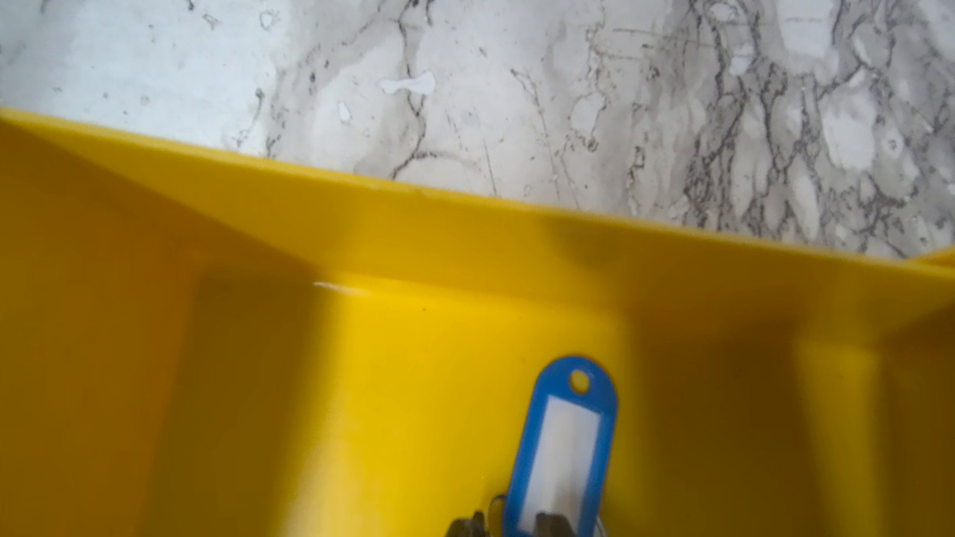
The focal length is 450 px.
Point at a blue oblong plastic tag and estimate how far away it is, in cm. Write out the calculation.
Position in the image: (566, 440)
Endpoints: (516, 457), (605, 475)
Size in the image = √((605 − 516)² + (475 − 457)²) = 91 px
Actual size ≈ 2.2 cm
Distance = focal length × actual size / size in the image = 450 × 2.2 / 91 = 10.9 cm
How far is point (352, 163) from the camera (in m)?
0.123
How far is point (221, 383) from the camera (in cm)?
10.7
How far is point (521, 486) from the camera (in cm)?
10.5
